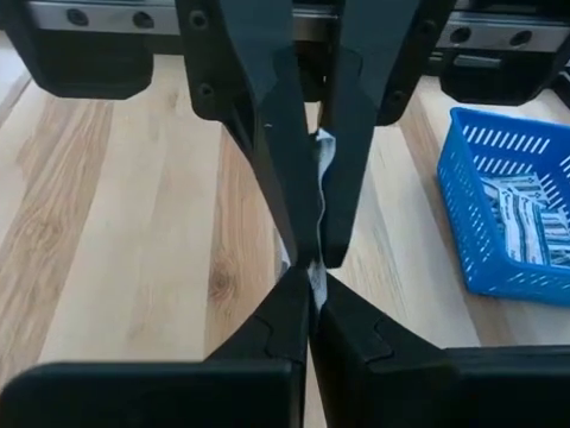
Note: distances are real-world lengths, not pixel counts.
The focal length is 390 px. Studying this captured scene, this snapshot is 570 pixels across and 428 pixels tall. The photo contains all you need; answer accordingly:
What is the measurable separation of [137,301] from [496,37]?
0.216 meters

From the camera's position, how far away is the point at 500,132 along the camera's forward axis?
32.5 centimetres

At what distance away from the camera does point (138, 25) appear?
118 mm

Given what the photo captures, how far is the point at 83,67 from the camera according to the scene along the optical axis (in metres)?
0.133

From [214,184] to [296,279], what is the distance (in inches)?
8.46

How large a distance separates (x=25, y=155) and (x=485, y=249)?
33.4cm

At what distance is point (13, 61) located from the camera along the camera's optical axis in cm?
35.8

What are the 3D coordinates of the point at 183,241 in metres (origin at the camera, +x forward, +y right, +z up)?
(0.260, -0.069, -0.019)

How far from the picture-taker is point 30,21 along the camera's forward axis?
0.379 ft

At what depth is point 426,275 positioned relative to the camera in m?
0.276

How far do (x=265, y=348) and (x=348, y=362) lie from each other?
0.61 inches

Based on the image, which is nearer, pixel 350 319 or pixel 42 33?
pixel 350 319

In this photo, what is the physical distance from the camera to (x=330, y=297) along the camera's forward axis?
0.085 metres

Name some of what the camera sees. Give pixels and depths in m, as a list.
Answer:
- blue basket (531,214): 0.303 m

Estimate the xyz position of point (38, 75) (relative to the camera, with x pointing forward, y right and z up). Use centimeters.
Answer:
(12.9, -8.5, 4.8)

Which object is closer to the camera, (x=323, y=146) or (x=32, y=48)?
(x=323, y=146)

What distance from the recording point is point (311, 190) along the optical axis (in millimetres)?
79

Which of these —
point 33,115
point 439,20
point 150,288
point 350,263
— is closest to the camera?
point 439,20
